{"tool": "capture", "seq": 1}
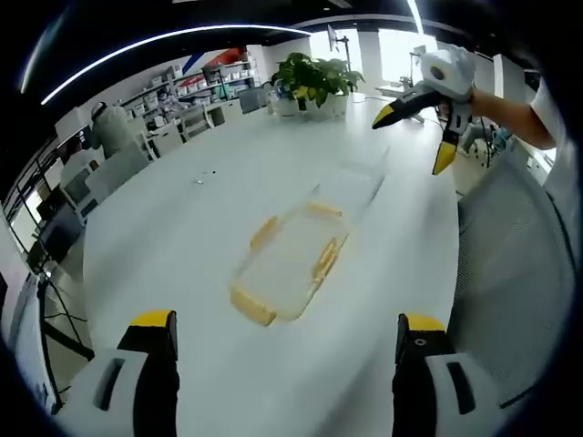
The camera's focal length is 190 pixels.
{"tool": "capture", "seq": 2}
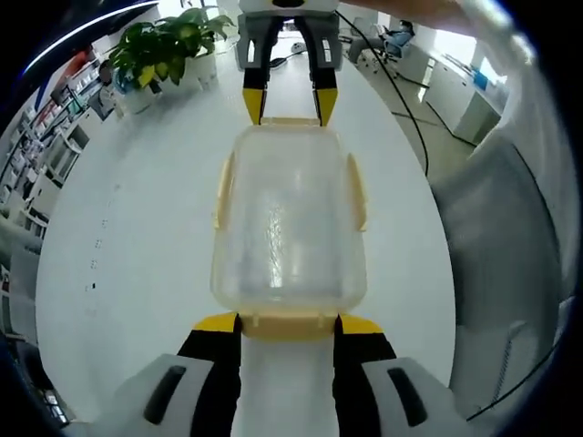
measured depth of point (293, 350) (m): 0.17
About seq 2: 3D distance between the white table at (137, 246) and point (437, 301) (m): 0.44
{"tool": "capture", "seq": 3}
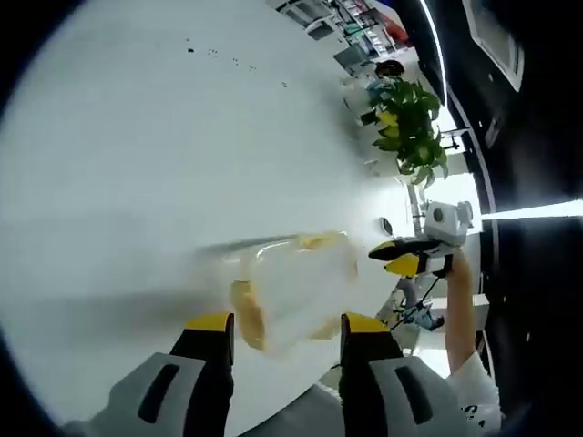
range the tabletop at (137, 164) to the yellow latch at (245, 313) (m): 0.19
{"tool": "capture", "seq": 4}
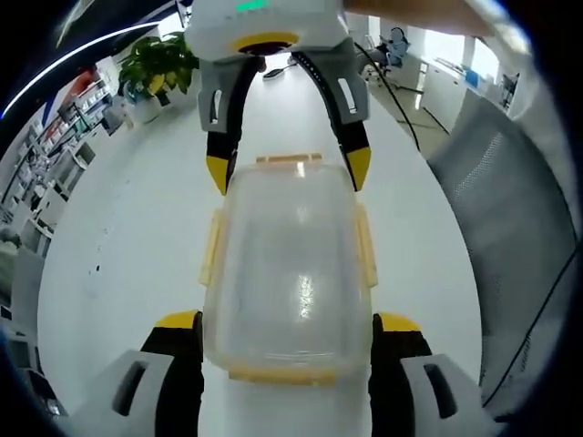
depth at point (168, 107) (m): 0.55
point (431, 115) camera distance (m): 1.74
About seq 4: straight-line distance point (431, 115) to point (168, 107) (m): 2.87
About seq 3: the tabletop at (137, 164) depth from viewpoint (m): 0.13
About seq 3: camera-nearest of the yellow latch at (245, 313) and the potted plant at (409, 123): yellow latch
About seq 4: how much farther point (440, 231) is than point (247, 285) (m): 0.04
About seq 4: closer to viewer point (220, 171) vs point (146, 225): point (220, 171)
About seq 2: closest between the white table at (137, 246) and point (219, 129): white table at (137, 246)
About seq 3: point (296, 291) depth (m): 0.27
